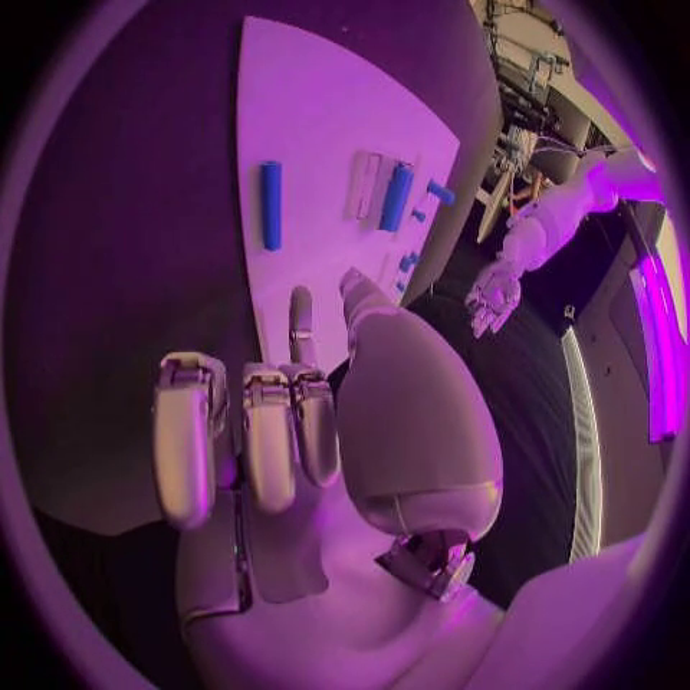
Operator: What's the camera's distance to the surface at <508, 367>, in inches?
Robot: about 43.5 in
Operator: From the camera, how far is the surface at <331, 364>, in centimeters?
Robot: about 37.2 cm
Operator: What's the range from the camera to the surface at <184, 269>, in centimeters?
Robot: about 10.0 cm
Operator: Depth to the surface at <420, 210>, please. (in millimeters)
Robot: about 281 mm
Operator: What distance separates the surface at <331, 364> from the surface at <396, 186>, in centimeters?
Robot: about 27.0 cm
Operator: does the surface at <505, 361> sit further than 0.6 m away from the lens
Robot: yes
